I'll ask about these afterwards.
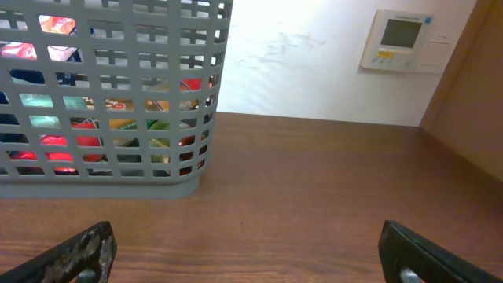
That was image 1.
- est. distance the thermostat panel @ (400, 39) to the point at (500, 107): 23 centimetres
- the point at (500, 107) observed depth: 51 centimetres
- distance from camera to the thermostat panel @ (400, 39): 56 centimetres
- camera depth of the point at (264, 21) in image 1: 53 centimetres
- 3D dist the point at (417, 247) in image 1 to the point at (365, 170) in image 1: 43 centimetres
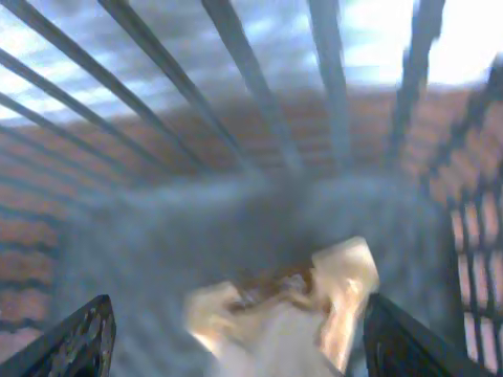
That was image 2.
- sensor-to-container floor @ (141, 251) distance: 32 centimetres
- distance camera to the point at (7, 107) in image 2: 20 centimetres
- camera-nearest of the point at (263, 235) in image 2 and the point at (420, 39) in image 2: the point at (420, 39) in image 2
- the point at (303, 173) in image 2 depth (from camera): 29 centimetres
